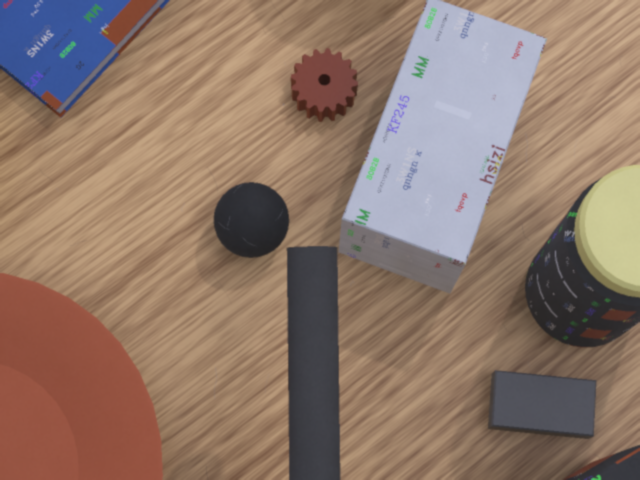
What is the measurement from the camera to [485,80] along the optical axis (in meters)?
0.66

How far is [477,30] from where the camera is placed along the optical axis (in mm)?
669

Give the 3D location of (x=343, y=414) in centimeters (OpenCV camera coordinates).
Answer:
(1.2, 9.1, 69.5)

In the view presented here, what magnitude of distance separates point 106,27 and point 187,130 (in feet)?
0.23

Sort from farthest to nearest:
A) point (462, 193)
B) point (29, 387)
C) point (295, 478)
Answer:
point (29, 387) → point (462, 193) → point (295, 478)

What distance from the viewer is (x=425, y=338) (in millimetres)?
705

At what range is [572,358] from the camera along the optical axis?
0.70 meters

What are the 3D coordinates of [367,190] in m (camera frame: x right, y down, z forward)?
(0.023, -0.024, 0.649)

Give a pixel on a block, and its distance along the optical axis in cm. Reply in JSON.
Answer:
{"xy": [542, 404], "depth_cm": 68.2}

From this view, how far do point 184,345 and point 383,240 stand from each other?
12.6 centimetres

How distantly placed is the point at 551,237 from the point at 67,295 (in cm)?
25.7

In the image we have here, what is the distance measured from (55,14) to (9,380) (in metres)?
0.20

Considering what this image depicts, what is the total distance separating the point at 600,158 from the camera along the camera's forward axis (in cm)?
72.9

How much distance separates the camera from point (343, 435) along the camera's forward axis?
2.272 ft

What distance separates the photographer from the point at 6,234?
0.72m

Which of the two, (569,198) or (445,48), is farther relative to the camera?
(569,198)

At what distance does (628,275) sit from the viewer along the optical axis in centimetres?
56.9

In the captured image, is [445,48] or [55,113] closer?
[445,48]

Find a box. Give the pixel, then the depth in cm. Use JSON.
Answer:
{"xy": [440, 145], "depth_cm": 65.5}
